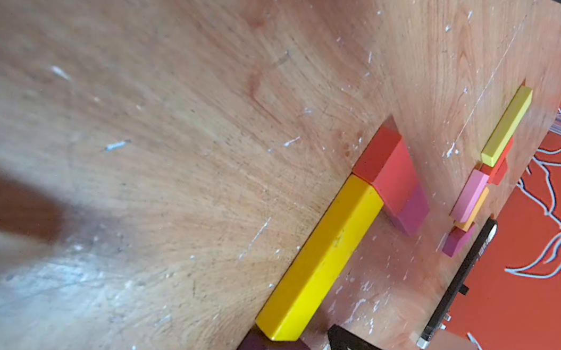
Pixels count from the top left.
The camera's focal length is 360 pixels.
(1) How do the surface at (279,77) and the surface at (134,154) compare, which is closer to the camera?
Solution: the surface at (134,154)
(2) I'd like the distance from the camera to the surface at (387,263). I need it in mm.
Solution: 305 mm
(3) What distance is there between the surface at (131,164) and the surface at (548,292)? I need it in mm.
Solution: 890 mm
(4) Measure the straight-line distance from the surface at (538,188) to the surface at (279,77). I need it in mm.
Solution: 885 mm
